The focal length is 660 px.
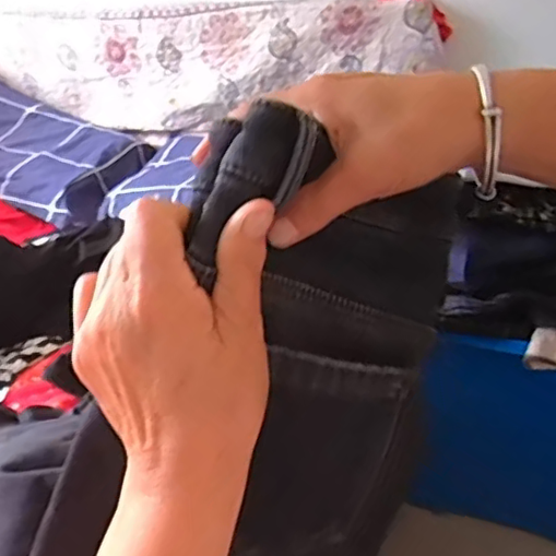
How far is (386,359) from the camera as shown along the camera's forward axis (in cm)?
33.9

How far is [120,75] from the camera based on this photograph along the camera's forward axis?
1623 millimetres

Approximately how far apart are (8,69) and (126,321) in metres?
1.719

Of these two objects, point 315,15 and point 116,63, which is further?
point 116,63

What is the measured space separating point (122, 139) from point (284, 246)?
54.34 inches

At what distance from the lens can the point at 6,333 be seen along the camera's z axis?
1.030 m

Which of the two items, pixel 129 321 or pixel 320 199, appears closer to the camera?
pixel 129 321

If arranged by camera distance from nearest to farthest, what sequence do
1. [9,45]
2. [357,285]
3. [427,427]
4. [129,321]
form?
[129,321] < [357,285] < [427,427] < [9,45]

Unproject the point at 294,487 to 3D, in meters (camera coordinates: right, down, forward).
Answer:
(0.009, 0.111, 0.356)

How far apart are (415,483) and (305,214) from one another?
45.52 inches

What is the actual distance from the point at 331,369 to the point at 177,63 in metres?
1.382

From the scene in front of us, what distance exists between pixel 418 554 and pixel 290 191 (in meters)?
1.065

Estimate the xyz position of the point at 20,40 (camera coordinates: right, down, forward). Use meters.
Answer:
(-0.667, -0.614, 1.675)

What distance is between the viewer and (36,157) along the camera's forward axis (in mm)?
1555

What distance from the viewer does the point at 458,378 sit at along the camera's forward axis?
3.766 ft

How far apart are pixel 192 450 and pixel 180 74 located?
56.43 inches

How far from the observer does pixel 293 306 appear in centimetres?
31.5

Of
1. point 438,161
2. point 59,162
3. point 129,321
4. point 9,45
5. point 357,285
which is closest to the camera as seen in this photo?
point 129,321

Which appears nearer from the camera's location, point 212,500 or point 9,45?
point 212,500

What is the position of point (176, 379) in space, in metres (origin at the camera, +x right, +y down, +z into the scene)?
(-0.041, 0.040, 0.265)

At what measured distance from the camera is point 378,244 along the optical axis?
13.59 inches

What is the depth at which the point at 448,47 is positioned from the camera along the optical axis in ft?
4.479

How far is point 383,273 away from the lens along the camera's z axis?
0.354m
